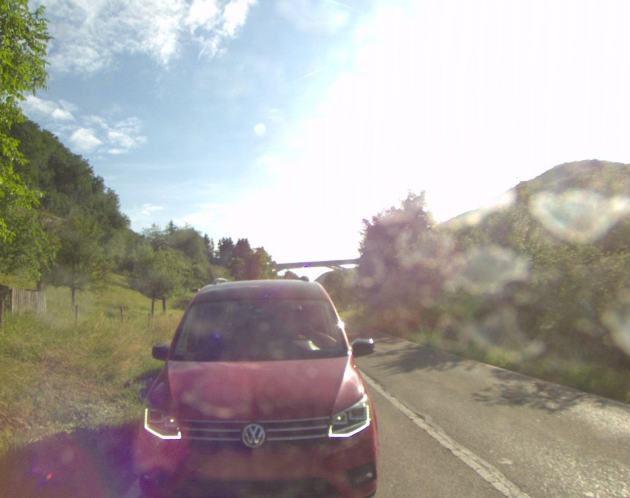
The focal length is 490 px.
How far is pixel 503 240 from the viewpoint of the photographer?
1879cm

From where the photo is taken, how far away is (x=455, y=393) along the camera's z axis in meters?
8.62

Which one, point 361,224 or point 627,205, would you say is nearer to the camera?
point 627,205

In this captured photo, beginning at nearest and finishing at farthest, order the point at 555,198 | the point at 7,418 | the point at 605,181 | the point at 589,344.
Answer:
the point at 7,418 → the point at 589,344 → the point at 605,181 → the point at 555,198

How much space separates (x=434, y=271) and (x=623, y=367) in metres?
14.6

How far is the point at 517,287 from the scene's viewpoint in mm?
17530

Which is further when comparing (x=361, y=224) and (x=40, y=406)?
(x=361, y=224)

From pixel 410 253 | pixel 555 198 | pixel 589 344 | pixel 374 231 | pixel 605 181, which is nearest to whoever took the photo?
pixel 589 344

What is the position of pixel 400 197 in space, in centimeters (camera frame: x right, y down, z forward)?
(557, -339, 3598)

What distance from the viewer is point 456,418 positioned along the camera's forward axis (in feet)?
22.5

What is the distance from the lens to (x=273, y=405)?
330cm

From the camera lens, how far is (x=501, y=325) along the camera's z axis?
1637cm

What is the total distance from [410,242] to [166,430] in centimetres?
3234

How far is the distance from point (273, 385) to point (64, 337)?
10.5m

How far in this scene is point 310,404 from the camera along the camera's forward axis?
11.1 feet

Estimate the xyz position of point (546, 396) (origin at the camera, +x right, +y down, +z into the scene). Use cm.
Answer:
(368, 241, 834)

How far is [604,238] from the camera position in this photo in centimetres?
1936

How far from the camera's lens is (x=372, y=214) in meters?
36.4

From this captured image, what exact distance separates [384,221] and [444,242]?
6.67m

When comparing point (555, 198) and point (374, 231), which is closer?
point (555, 198)

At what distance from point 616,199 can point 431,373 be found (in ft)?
46.9

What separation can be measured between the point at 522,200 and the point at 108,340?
2058 cm

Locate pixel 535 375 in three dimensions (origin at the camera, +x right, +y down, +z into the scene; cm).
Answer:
(417, 248, 999)
